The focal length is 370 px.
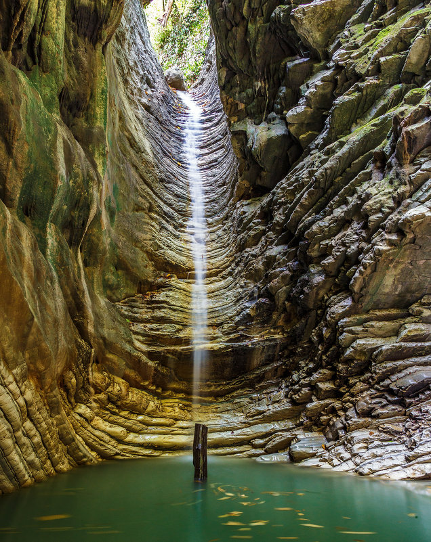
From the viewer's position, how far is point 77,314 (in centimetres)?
792

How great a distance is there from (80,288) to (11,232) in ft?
8.71

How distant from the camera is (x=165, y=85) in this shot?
75.3 ft

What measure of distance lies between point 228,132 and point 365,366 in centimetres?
1566

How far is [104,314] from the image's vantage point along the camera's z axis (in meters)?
8.91

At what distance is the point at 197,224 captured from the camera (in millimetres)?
15367

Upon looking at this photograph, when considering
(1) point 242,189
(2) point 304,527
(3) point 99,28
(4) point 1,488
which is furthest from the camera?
(1) point 242,189

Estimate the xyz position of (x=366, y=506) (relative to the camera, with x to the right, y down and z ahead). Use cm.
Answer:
(180, 281, 442)

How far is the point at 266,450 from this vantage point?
24.8 feet

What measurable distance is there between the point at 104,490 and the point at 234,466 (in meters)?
2.48

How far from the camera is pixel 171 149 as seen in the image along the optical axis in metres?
18.1

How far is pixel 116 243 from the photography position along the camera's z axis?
10.8 metres

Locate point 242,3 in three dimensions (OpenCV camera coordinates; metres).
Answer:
(1.01, -9.86, 13.66)

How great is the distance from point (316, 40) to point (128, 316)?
1020cm

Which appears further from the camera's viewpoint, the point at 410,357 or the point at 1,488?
the point at 410,357

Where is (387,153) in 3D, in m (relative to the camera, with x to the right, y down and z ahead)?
(3.87, -2.65, 8.33)

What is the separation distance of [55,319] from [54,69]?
4.76 metres

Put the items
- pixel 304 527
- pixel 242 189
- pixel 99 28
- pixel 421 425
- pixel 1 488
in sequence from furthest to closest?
pixel 242 189 → pixel 99 28 → pixel 421 425 → pixel 1 488 → pixel 304 527

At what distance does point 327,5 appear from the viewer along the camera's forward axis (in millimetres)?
11305

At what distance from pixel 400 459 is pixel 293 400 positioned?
2.80 m

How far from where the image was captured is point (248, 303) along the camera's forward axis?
1092cm

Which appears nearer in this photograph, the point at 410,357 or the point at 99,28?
the point at 410,357

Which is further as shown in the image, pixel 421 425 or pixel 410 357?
pixel 410 357
